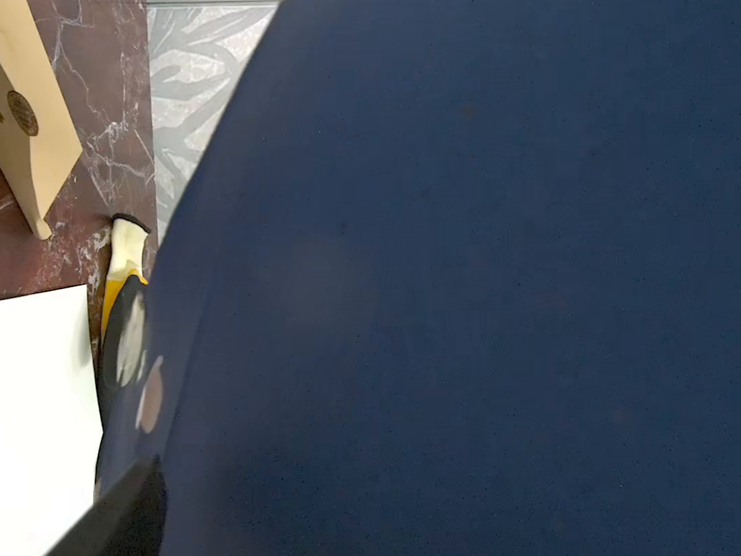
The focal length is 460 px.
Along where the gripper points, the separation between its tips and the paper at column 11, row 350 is 18 centimeters.
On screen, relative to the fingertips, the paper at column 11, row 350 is higher.
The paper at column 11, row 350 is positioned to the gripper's left.
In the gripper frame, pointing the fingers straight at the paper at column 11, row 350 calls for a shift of 22 centimeters to the left and 13 centimeters down.
